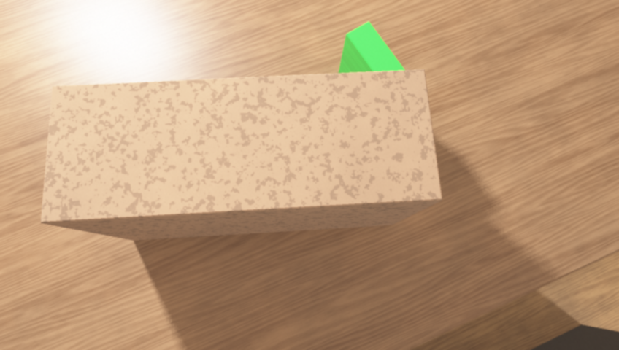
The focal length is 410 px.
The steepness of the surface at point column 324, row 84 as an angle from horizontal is 0 deg.
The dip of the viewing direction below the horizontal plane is 77 deg.
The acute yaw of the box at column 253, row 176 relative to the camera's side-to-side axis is 4 deg.
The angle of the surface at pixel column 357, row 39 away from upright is 89 deg.
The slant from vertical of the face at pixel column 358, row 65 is 0 deg.
